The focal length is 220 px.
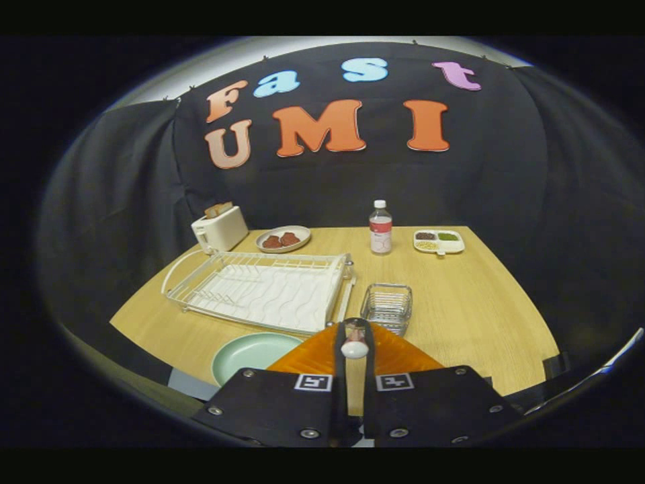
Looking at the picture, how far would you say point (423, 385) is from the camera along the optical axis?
5.7 cm

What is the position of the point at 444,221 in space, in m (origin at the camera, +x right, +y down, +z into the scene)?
(0.496, -0.102, 0.802)

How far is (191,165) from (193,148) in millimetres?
114

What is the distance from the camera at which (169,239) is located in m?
1.047

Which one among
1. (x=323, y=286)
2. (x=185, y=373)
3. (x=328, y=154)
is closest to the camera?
(x=185, y=373)

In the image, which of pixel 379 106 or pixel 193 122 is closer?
pixel 379 106

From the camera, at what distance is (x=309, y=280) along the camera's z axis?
1.787 feet

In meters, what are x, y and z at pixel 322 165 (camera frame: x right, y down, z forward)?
(-0.008, -0.351, 0.828)

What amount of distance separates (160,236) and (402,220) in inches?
49.82

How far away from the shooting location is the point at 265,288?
53.8 centimetres

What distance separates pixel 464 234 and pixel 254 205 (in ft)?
2.955

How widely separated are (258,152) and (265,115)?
198mm

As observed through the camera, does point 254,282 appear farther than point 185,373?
Yes

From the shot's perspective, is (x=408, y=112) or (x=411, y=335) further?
(x=408, y=112)

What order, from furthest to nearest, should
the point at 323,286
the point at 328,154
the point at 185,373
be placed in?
1. the point at 328,154
2. the point at 323,286
3. the point at 185,373

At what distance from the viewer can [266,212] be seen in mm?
1011

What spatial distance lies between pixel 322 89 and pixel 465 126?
0.571m

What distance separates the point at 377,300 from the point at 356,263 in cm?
20.9

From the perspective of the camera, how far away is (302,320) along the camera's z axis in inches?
16.50

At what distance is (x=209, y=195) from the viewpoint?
1.053 metres

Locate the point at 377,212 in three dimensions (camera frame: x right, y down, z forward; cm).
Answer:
(14.6, -9.1, 57.0)

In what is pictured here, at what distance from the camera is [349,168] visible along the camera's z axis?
31.80 inches

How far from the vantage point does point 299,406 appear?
5.3 centimetres
